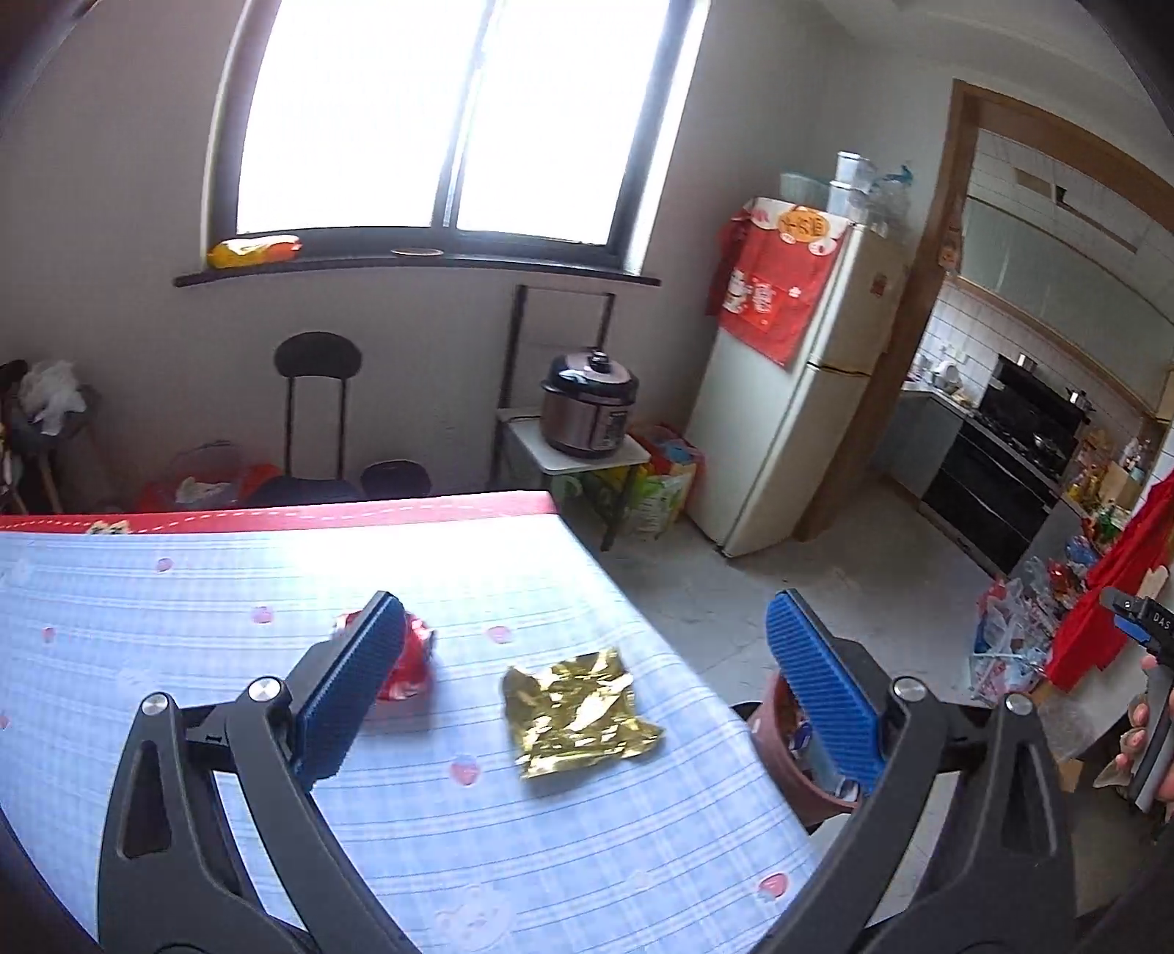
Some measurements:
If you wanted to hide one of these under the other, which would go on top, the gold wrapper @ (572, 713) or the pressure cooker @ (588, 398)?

the pressure cooker

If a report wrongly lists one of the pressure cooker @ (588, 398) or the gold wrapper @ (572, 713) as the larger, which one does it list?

the gold wrapper

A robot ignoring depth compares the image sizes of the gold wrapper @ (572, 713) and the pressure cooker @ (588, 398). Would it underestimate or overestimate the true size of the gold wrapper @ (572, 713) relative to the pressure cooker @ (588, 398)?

overestimate

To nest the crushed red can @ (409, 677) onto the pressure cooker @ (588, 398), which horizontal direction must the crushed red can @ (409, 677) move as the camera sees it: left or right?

right

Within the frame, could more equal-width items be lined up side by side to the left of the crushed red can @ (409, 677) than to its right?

no

